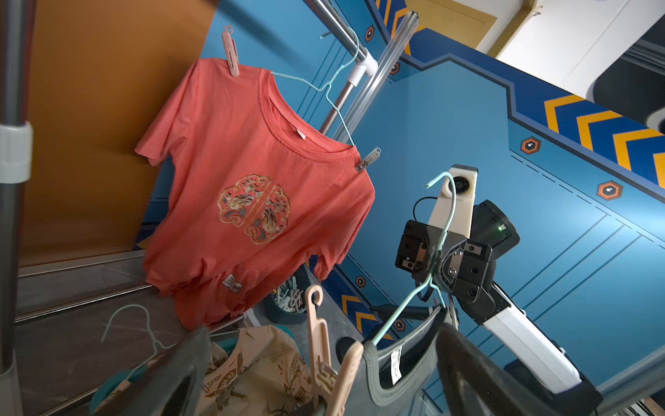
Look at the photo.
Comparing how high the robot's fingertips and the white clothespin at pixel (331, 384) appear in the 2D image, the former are higher.
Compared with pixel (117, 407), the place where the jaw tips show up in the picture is higher.
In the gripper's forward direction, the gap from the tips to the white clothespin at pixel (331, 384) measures 1.4cm.
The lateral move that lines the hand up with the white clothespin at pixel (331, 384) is 0.3cm to the right.
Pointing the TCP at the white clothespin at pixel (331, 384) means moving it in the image down.
